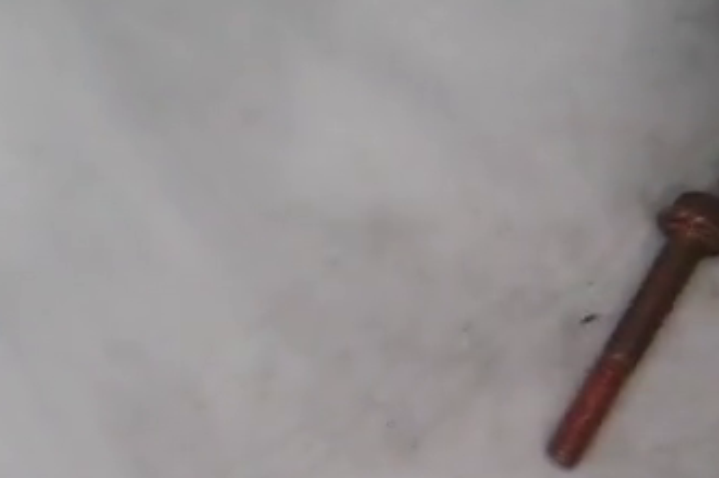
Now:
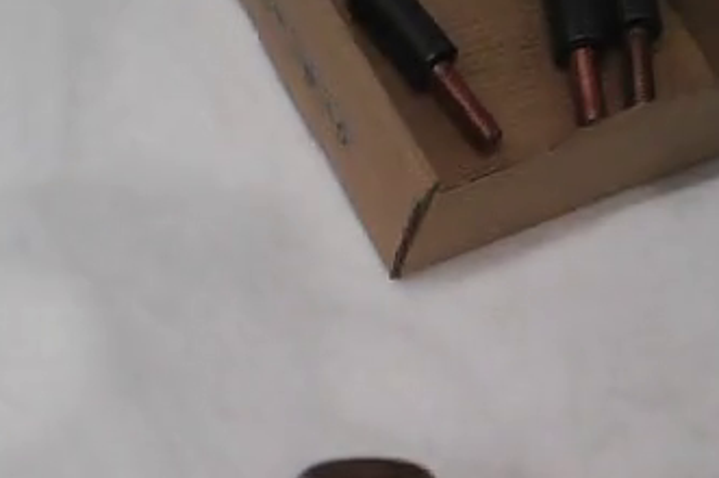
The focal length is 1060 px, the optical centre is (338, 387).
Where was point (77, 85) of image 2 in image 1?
out of view
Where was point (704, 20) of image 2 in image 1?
out of view
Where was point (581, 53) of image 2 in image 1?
out of view
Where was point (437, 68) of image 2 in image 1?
out of view
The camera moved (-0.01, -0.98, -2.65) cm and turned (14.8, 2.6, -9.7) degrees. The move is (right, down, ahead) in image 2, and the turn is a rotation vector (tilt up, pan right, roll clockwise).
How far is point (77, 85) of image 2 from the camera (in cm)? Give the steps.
In image 1: out of view, so can't triangulate
Estimated depth ≈ 34.7 cm
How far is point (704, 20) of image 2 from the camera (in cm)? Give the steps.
In image 1: out of view, so can't triangulate
Estimated depth ≈ 37.5 cm
